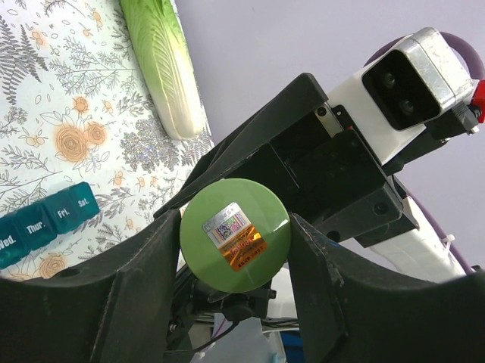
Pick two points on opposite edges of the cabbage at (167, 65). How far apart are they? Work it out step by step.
Real size ≈ 8.2 cm
Edge pixels: (142, 73), (190, 59)
Size in pixels = sqrt((190 - 142)^2 + (73 - 59)^2) = 50 px
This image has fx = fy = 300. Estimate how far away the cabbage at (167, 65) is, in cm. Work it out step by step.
Distance from the camera = focal length * real size / size in pixels = 300 * 8.2 / 50 = 49.2 cm
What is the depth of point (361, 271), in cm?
7.5
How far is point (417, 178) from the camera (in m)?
0.611
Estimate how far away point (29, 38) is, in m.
0.319
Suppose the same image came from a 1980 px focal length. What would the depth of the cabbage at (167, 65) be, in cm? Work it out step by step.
Distance from the camera = focal length * real size / size in pixels = 1980 * 8.2 / 50 = 324.7 cm
